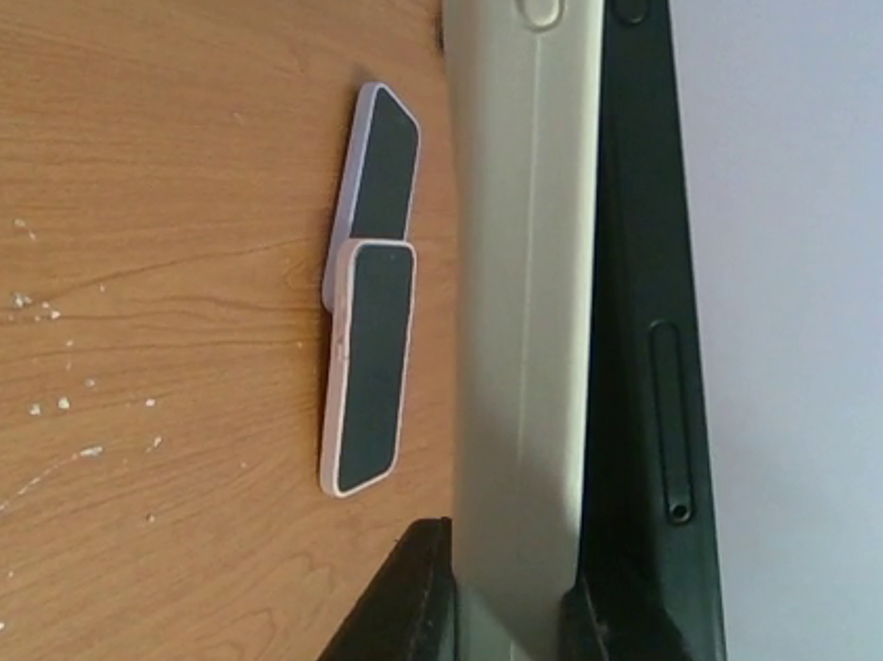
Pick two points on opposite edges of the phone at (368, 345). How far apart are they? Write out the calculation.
Physical span ≈ 15.1 cm
Opposite edges: (358, 490), (377, 239)
Span in the image = √((377 − 358)² + (490 − 239)²) = 252 px
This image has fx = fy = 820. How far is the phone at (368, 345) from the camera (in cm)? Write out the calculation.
Distance = focal length × physical span ÷ span in the image = 820 × 15.1 ÷ 252 = 49.1 cm
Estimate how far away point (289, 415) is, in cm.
44.5
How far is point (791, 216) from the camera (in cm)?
70.7
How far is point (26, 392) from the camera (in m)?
0.288
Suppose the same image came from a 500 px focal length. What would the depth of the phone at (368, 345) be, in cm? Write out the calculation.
Distance = focal length × physical span ÷ span in the image = 500 × 15.1 ÷ 252 = 30.0 cm
